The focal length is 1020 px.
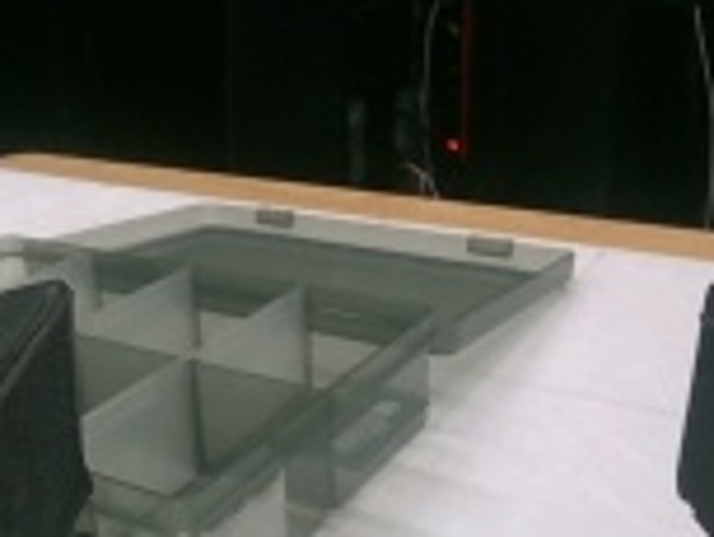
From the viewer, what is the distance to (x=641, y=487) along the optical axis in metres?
0.295

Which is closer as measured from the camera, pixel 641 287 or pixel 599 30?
pixel 641 287

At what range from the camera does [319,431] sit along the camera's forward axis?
0.840ft

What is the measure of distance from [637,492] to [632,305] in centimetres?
14.2

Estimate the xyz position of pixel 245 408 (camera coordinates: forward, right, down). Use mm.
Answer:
(285, -32, 40)

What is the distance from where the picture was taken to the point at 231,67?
155.0 centimetres

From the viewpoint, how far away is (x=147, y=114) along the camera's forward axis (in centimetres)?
164.1

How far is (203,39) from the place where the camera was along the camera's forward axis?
153.7 centimetres

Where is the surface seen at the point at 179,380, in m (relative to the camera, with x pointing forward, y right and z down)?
(0.286, -0.051, 0.032)

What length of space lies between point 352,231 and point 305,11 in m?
1.210

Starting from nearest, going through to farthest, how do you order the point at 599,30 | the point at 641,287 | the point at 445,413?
the point at 445,413 → the point at 641,287 → the point at 599,30

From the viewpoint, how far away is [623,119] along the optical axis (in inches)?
68.02

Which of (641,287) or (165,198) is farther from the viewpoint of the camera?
(165,198)

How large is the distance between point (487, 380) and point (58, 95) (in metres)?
1.361

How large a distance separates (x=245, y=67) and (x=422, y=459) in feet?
4.353

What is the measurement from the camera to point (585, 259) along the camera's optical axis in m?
0.475

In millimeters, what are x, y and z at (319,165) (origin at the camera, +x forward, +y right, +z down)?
(1747, -66, -173)

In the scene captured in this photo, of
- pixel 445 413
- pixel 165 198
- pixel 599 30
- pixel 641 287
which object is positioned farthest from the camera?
pixel 599 30

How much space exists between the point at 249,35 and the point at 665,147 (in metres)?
0.754

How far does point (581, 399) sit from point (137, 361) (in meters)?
0.150

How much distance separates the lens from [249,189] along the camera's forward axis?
2.241 ft

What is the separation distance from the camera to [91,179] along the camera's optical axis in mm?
712

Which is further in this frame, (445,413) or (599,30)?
(599,30)
